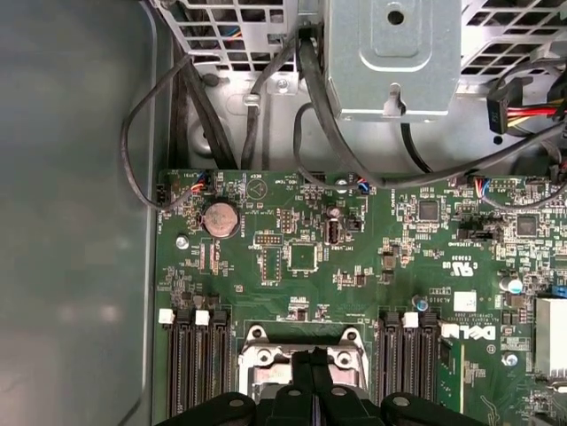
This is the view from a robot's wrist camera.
Tell me the distance from the camera to the point at column 259, row 332. Reply in plain English. Measured from the camera, the point at column 259, row 332 is 0.210 m away.
What is the distance between the camera and the point at column 438, row 115? Reply in plain English. The camera sees the point at column 438, row 115 at a depth of 0.129 m.
Checking: how far is the point at column 469, row 76 from my camera right now? Reply in plain English. The camera is separated from the point at column 469, row 76 by 0.216 m.
Between the point at column 120, row 338 and the point at column 239, row 301, what's closest to the camera? Reply in plain English. Between the point at column 120, row 338 and the point at column 239, row 301, the one more in the foreground is the point at column 120, row 338.
Tell me the distance from the viewpoint to the point at column 190, row 240. Reply in plain English. The point at column 190, row 240 sits 0.211 m from the camera.
What's the z-distance of the point at column 396, row 173 from the camera? Reply in plain English. The distance between the camera and the point at column 396, row 173 comes out to 0.208 m.
